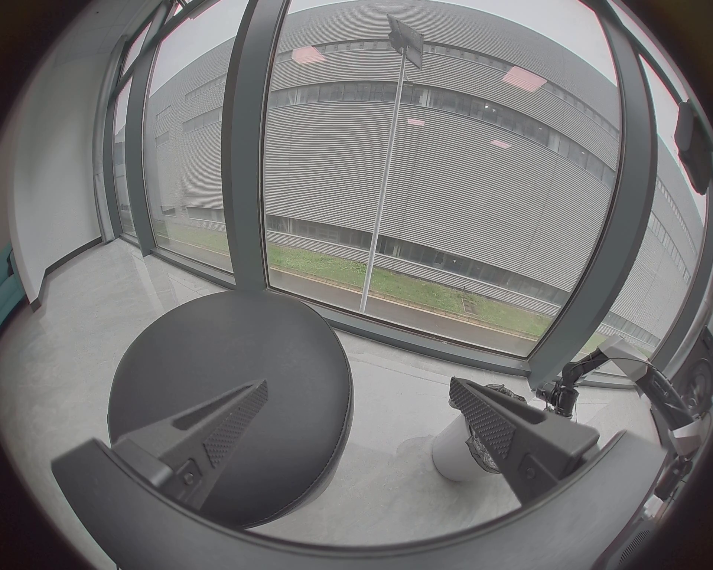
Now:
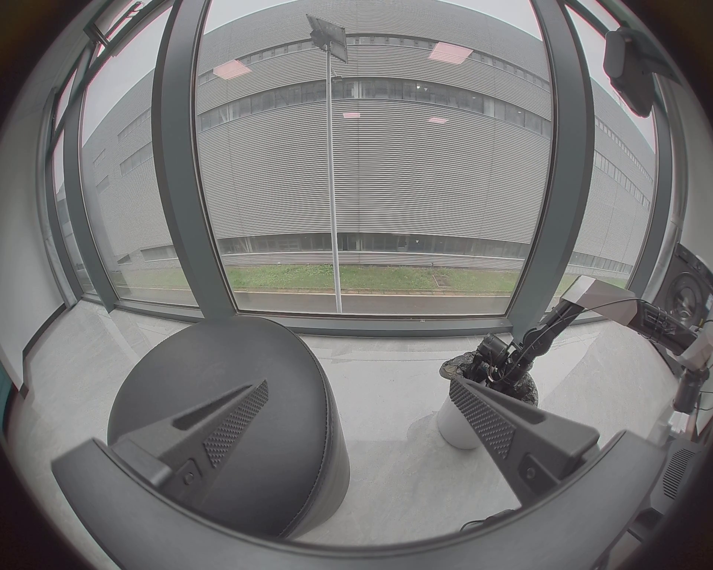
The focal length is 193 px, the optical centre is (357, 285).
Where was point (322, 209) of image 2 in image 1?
[369, 208]
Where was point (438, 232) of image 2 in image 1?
[478, 256]
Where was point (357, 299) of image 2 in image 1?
[381, 304]
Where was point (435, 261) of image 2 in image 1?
[469, 284]
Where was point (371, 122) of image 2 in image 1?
[436, 134]
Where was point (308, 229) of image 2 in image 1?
[351, 224]
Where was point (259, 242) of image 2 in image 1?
[300, 226]
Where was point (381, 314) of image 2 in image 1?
[402, 325]
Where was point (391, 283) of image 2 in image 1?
[420, 296]
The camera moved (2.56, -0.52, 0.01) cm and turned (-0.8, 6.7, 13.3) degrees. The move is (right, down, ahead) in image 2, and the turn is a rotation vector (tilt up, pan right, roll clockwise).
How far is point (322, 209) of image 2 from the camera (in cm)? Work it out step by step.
Same point in image 1: (369, 208)
Lens distortion: small
With the camera's turn undone = (369, 208) rotated by (0.8, -6.7, -13.3) degrees = (328, 206)
Parallax in x = 328 − 322 = 6 px, too small to triangulate
Estimated depth ≈ 60.3 cm
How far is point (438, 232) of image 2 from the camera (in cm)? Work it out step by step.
Same point in image 1: (478, 256)
Lens distortion: too large to triangulate
Estimated depth ≈ 63.6 cm
